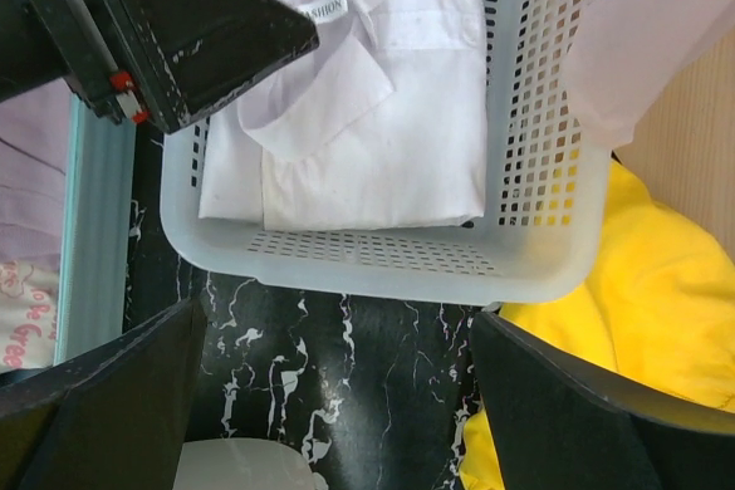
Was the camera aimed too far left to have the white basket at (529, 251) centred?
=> yes
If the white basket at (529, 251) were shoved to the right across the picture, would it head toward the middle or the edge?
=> the edge
